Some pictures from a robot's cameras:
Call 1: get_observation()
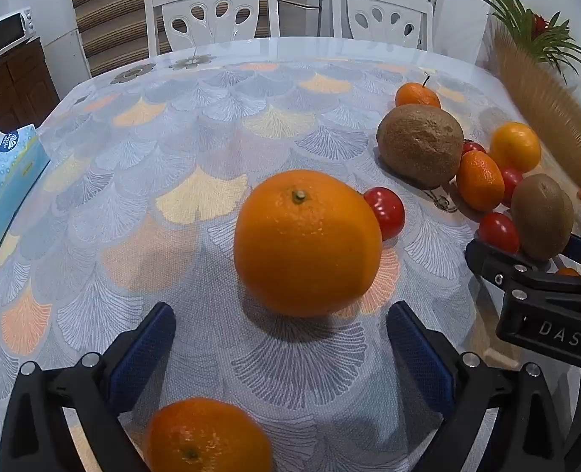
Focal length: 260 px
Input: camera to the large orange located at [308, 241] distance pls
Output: 7.6 cm
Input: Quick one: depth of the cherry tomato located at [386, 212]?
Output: 12.1 cm
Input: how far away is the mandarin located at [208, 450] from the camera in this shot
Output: 5.5 cm
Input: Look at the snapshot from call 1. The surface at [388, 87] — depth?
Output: 25.2 cm
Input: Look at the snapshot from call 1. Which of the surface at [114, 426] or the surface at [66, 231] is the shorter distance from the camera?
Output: The surface at [114, 426]
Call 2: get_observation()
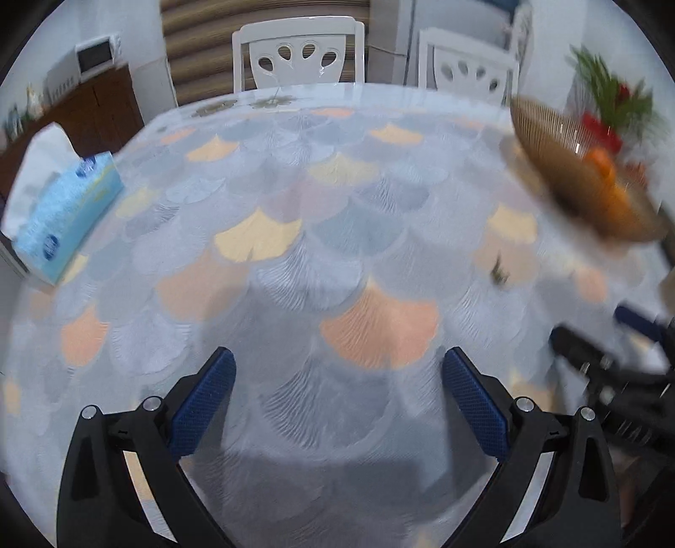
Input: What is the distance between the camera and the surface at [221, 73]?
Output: 114.4 cm
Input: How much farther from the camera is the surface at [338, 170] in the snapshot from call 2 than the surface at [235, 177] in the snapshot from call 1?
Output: 4.2 cm
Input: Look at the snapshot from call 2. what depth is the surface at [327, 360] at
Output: 11.5 cm
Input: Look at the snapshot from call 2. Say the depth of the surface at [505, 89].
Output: 54.0 cm
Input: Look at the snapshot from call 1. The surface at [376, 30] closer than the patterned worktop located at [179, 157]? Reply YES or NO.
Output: NO
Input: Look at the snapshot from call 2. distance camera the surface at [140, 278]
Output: 13.5 cm
